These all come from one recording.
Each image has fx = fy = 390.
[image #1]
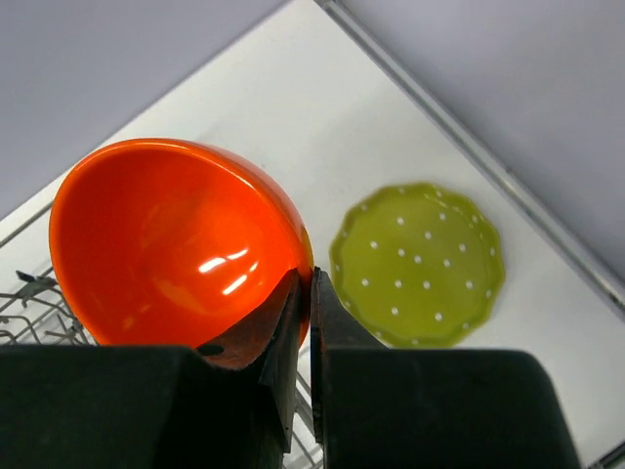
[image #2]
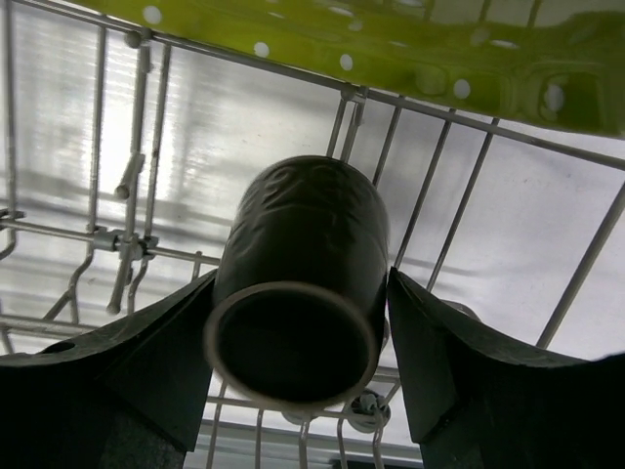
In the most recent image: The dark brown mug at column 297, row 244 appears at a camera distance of 110 mm.
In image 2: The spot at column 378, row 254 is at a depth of 131 mm.
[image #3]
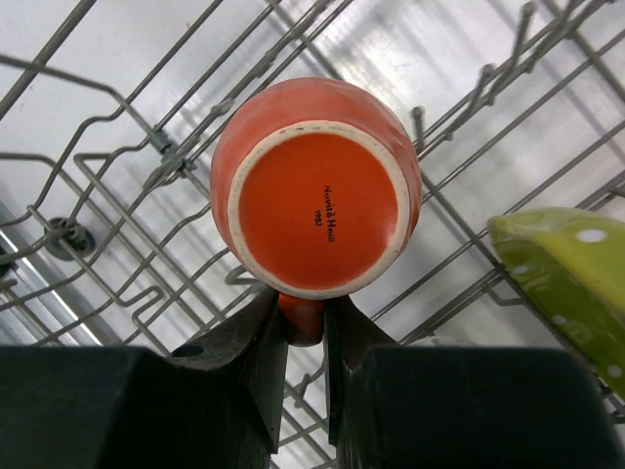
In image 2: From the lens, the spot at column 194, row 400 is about 113 mm away.
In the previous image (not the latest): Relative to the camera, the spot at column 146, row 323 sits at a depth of 91 mm.
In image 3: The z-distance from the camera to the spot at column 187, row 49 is 268 mm.
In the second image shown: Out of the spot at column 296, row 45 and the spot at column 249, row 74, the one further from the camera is the spot at column 249, row 74.
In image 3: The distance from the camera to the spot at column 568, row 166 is 223 mm.
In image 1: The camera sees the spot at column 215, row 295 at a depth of 187 mm.
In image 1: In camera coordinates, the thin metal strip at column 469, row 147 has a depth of 491 mm.
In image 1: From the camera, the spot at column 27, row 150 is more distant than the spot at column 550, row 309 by 109 mm.
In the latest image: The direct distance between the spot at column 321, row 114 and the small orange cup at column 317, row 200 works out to 17 mm.
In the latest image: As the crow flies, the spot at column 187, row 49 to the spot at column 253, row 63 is 50 mm.
